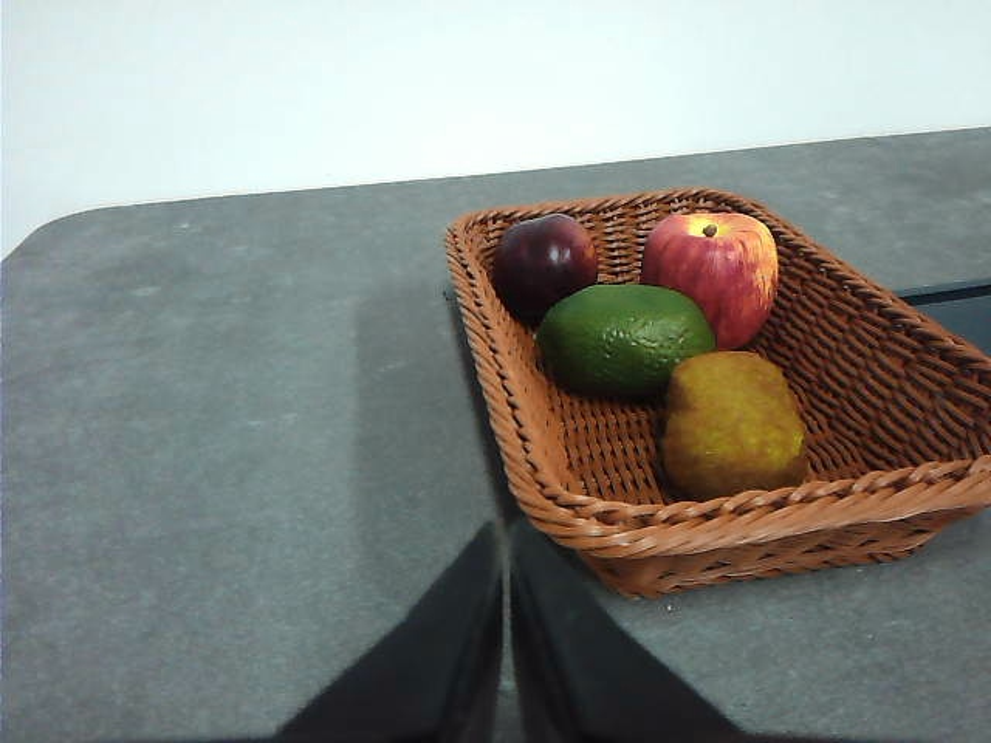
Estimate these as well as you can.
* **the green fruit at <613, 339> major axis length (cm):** 8.3
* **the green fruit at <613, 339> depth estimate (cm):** 31.8
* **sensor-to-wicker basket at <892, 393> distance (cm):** 30.4
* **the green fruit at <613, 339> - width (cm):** 5.3
